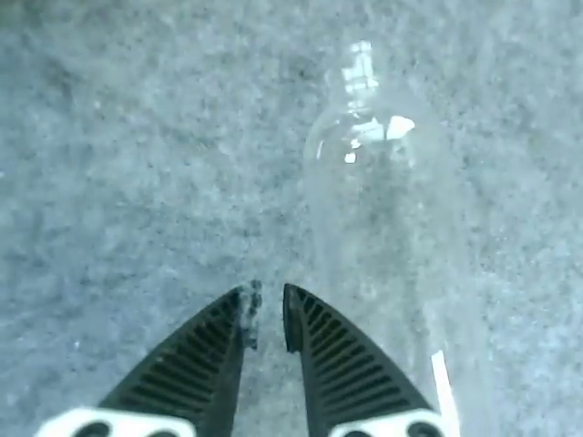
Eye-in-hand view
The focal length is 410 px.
Depth reading at point (366, 17)?
Approximately 0.146 meters.
Depth reading at point (206, 178)?
That's 0.133 meters.
Need depth of point (73, 128) from the camera.
Depth: 0.130 meters.
How much further away from here is point (455, 381) than point (165, 366)?
Roughly 0.046 meters.
From this vantage point, how far off is point (183, 173)?
Depth: 0.132 meters.
Tell me how far into the scene point (416, 21) sits, measured from the camera.
Approximately 0.148 meters.
